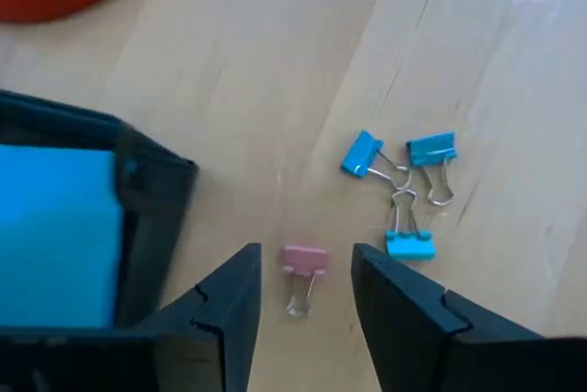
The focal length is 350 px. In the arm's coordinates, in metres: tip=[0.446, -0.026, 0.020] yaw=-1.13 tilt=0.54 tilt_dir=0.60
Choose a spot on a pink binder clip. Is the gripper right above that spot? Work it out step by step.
Pink binder clip: at (303, 261)
Spot straight below the gripper: (298, 261)
Error right in the image ≈ 0.002 m
Error up in the image ≈ 0.000 m
Image right, in the arm's axes = (cos(yaw), sin(yaw)) = (cos(-1.13), sin(-1.13)) = (0.427, -0.904)
Image up, in the arm's axes = (-sin(yaw), cos(yaw)) = (0.904, 0.427)
Move = error right · image right + error up · image up = 0.002 · (0.427, -0.904) + 0.000 · (0.904, 0.427) = (0.001, -0.002) m
Goal = tip + move = (0.446, -0.026) + (0.001, -0.002) = (0.447, -0.028) m
Length of the move = √(0.001² + (-0.002)²) = 0.002 m
Lined up (within 0.02 m)? 0.002 < 0.02, so yes
